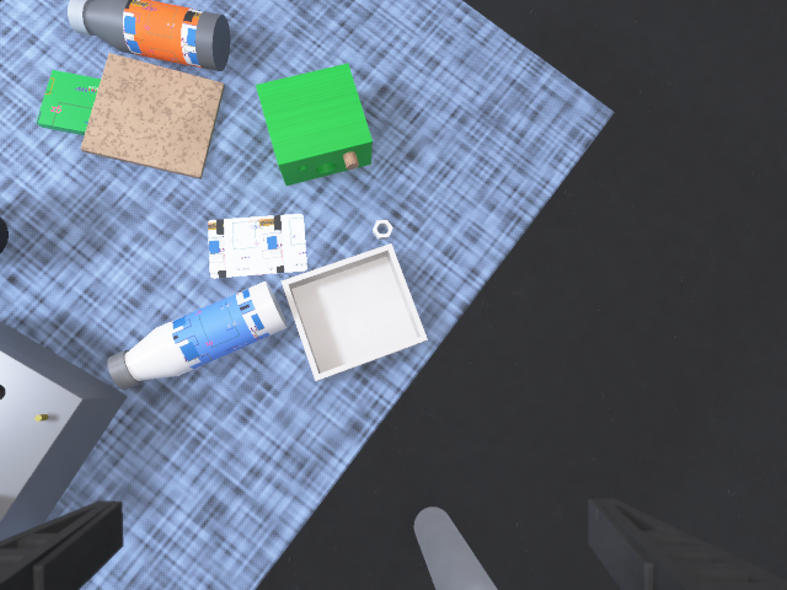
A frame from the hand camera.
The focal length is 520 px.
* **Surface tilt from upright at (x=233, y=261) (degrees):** 90
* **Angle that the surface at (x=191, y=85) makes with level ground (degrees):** 8
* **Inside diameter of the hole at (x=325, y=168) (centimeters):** 1.9
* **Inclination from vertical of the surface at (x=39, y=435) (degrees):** 90
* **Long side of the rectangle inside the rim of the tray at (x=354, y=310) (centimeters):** 9.0
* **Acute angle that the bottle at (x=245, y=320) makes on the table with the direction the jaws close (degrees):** 24
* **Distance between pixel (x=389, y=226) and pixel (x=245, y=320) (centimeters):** 15.2
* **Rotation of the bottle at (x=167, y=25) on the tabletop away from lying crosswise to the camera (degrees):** 10
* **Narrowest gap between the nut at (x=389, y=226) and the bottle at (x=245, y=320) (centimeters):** 10.5
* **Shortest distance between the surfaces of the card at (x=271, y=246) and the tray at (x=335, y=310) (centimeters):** 0.8
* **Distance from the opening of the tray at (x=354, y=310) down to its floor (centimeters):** 2.3
